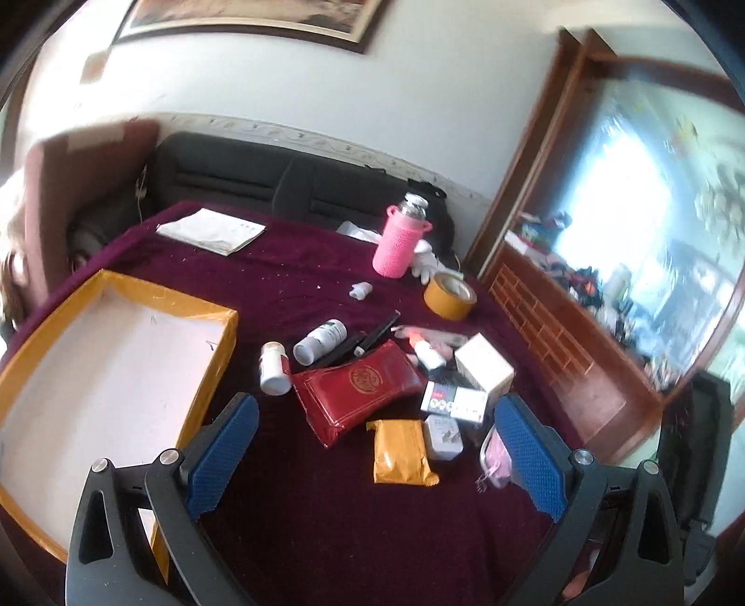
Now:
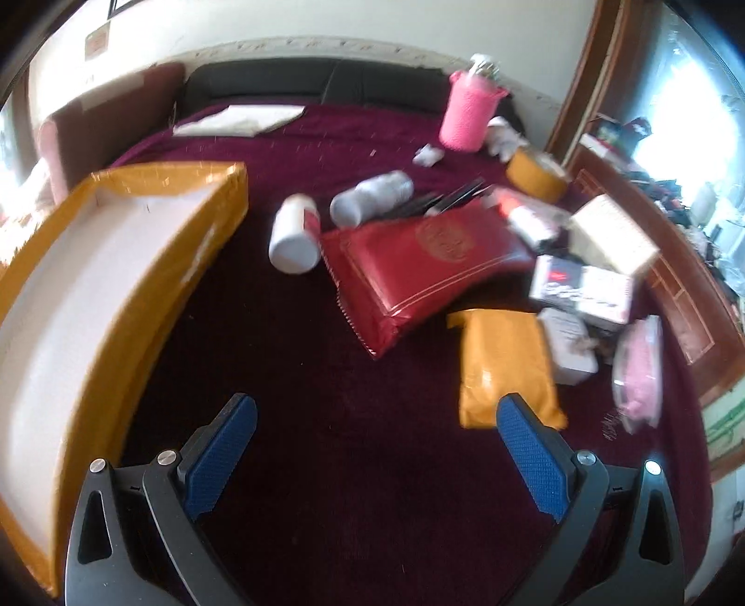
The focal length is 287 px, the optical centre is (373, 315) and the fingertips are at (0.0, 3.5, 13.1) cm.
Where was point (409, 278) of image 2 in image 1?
[344, 404]
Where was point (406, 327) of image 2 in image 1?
[342, 432]
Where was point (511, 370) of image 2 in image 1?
[402, 453]
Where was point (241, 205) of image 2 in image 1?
[233, 339]
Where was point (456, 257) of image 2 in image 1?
[371, 390]
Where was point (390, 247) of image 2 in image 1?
[333, 385]
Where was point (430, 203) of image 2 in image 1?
[358, 342]
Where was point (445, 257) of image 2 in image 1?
[365, 390]
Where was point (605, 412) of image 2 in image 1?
[478, 474]
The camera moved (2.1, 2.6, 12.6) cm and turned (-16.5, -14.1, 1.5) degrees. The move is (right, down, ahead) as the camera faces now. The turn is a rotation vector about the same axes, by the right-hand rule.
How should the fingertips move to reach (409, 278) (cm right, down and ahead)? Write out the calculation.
Same point in image 1: (344, 404)
Lens distortion: too large to triangulate
Depth by eye ~ 15.0 cm
Right of the camera = (x - centre x) * depth / focal length = (409 - 373) * 15.0 / 287 = 1.9 cm
Down from the camera = (y - centre y) * depth / focal length = (278 - 315) * 15.0 / 287 = -1.9 cm
From the fingertips = (right, down, depth) - fingertips = (1.9, -1.9, 15.0) - (0.0, 3.5, 13.1) = (1.9, -5.4, 1.9) cm
Is that point where the fingertips would close? no
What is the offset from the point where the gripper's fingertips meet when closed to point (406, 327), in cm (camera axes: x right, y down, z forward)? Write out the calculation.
Same point in image 1: (342, 432)
Lens distortion: too large to triangulate
Depth by eye ~ 14.1 cm
Right of the camera = (x - centre x) * depth / focal length = (406 - 373) * 14.1 / 287 = 1.6 cm
Down from the camera = (y - centre y) * depth / focal length = (327 - 315) * 14.1 / 287 = 0.6 cm
From the fingertips = (right, down, depth) - fingertips = (1.6, 0.6, 14.1) - (0.0, 3.5, 13.1) = (1.6, -2.9, 1.0) cm
Is that point where the fingertips would close? no
